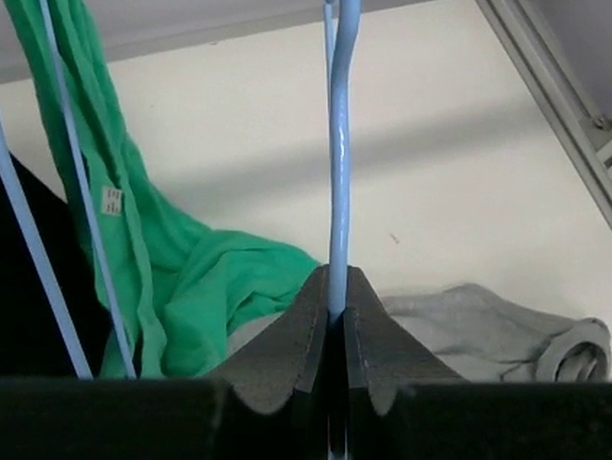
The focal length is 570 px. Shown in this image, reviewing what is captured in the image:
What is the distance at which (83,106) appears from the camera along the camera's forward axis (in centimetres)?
33.8

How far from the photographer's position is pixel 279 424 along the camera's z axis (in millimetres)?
46

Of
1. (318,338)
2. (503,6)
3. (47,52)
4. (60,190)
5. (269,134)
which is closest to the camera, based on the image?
(318,338)

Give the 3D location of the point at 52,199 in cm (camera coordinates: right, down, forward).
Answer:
(-22.0, -2.7, 50.8)

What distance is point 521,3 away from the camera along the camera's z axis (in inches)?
26.72

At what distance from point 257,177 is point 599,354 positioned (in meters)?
0.368

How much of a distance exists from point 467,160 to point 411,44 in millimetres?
166

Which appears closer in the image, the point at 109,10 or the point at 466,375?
the point at 466,375

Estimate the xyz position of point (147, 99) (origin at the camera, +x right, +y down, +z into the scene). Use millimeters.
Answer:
(-169, -140, 617)

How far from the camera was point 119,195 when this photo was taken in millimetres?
338

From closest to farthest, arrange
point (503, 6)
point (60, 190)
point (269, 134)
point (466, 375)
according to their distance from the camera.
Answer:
point (466, 375) → point (60, 190) → point (269, 134) → point (503, 6)

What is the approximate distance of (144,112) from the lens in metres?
0.610

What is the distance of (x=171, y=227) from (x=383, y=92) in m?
0.291

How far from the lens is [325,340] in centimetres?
9.6

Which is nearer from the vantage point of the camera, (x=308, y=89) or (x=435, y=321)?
(x=435, y=321)

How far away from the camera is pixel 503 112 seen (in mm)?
656

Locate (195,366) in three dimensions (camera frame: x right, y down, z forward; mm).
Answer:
(-71, 88, 377)

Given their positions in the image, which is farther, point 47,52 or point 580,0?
point 580,0

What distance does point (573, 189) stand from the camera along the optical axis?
2.053 feet

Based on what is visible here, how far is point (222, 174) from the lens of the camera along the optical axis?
0.592 meters

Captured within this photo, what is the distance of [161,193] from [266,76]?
0.594 ft

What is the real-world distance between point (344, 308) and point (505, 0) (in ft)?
2.252

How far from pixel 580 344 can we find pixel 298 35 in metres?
0.454
